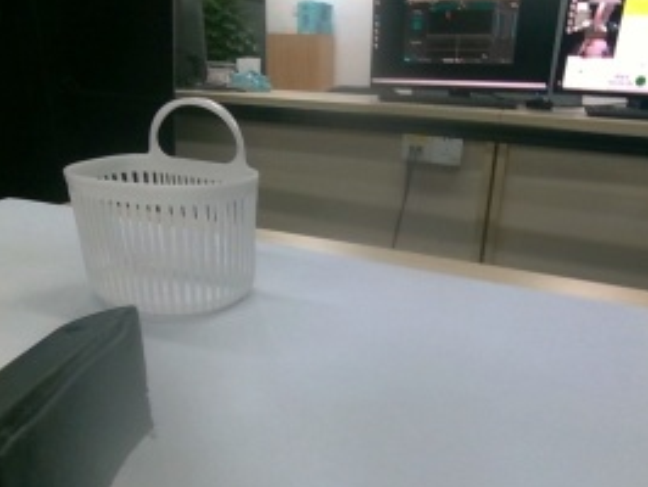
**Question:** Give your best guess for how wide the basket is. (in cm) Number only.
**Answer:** 12.5

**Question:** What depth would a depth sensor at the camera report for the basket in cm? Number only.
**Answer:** 33.4

